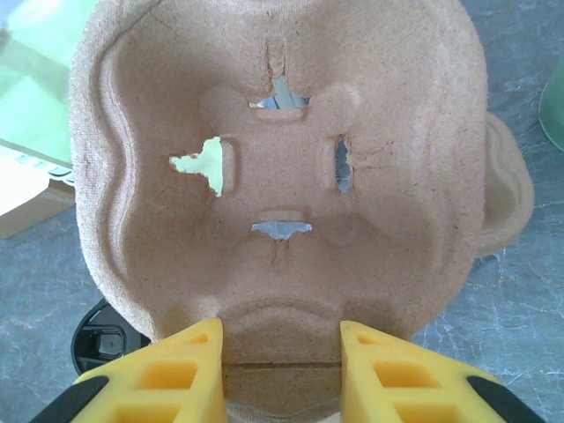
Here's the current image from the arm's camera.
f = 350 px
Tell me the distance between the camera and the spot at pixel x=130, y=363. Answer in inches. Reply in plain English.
About 2.7 inches.
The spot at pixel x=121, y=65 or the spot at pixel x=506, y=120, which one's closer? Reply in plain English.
The nearer one is the spot at pixel x=121, y=65.
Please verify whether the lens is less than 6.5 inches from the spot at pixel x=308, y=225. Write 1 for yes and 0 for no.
1
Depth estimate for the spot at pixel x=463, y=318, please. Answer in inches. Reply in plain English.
The spot at pixel x=463, y=318 sits about 10.9 inches away.
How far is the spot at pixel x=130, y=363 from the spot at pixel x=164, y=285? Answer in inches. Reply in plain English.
Around 1.2 inches.
